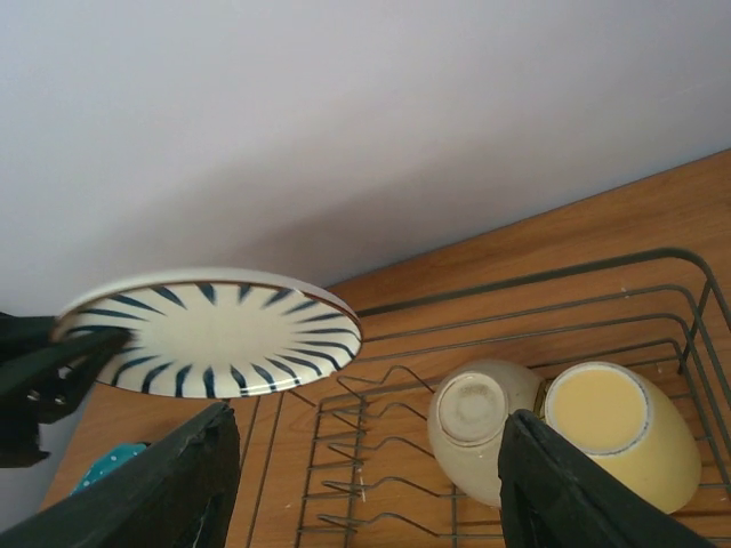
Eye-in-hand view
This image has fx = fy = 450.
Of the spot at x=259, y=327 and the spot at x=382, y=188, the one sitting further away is the spot at x=382, y=188.
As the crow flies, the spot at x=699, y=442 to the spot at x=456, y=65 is 35.2 cm.
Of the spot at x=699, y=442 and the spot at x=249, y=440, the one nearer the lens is the spot at x=699, y=442.
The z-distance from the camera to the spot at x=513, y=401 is 32.9 cm.
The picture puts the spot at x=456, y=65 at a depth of 39.2 cm.
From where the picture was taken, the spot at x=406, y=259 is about 59.7 cm away.
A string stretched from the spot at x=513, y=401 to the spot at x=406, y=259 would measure 29.5 cm.
